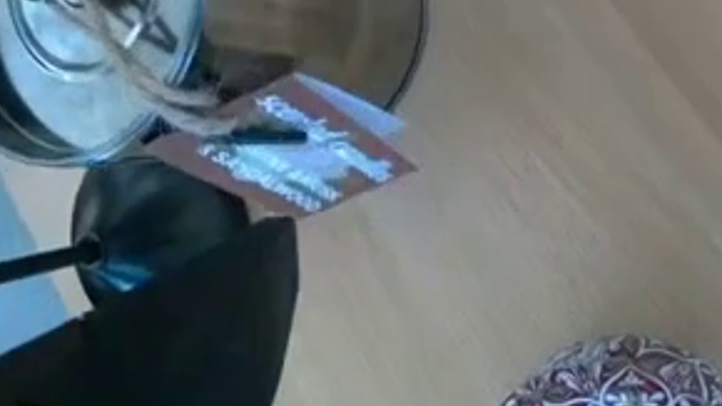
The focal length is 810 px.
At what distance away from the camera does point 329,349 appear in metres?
0.247

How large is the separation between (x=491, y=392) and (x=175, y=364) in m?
0.158

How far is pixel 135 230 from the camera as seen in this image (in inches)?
10.55

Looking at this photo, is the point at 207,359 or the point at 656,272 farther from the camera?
the point at 656,272

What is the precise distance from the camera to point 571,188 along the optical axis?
20.4 centimetres

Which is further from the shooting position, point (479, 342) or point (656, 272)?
point (479, 342)

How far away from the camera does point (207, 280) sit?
88 millimetres

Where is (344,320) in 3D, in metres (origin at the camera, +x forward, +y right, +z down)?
(0.244, -0.004, 0.034)

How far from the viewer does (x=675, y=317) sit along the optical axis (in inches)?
7.61

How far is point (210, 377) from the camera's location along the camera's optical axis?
0.084 meters

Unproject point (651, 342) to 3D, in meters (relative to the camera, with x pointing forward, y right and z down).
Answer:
(0.179, 0.066, 0.032)

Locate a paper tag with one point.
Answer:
(297, 153)

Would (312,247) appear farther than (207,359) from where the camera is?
Yes

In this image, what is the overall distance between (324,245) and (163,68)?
0.101 m

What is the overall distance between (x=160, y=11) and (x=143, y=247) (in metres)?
0.125

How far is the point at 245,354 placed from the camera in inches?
3.63

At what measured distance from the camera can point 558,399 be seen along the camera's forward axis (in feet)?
0.558

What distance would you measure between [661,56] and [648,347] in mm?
187
